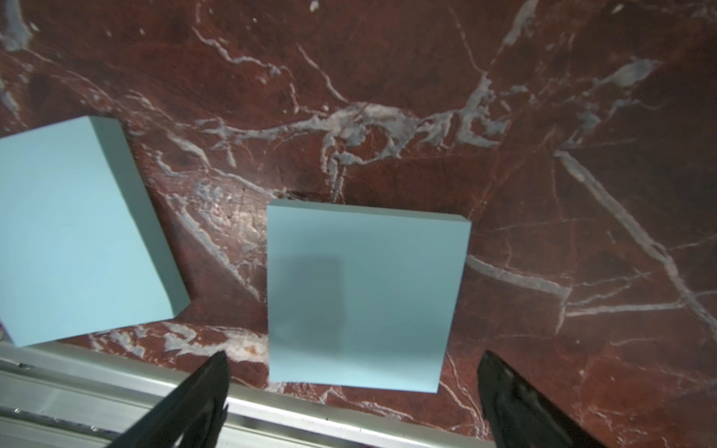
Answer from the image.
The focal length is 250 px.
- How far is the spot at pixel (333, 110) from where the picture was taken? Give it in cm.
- 9.5 centimetres
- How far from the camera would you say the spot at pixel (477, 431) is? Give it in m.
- 0.135 metres
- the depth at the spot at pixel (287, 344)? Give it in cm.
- 11.0 centimetres
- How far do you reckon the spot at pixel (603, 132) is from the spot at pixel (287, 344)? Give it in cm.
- 14.9 centimetres
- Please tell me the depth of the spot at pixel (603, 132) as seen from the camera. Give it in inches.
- 3.8 inches
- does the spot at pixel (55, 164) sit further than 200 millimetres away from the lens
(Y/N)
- N
